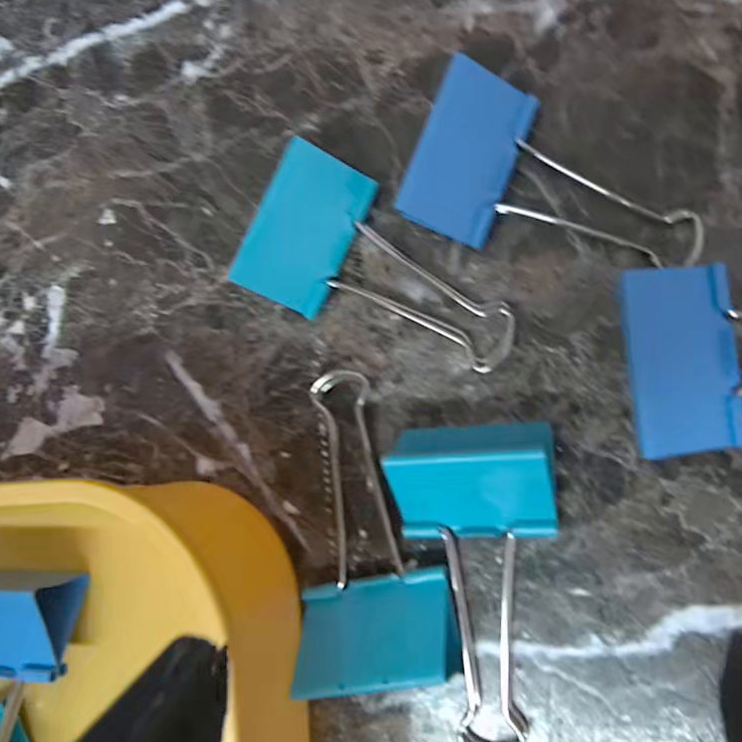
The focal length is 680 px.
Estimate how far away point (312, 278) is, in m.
0.23
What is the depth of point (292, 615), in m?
0.22
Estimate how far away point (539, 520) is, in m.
0.21
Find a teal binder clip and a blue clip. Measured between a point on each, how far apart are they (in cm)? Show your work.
Teal binder clip: pixel (318, 200), depth ≈ 23.1 cm
Blue clip: pixel (3, 619), depth ≈ 23.3 cm
Offset in the image plane ≈ 17.3 cm
Depth offset = 23.3 - 23.1 = 0.2 cm
Straight-line distance = sqrt(offset in the image plane^2 + depth offset^2) = sqrt(17.3^2 + 0.2^2) = 17.3 cm
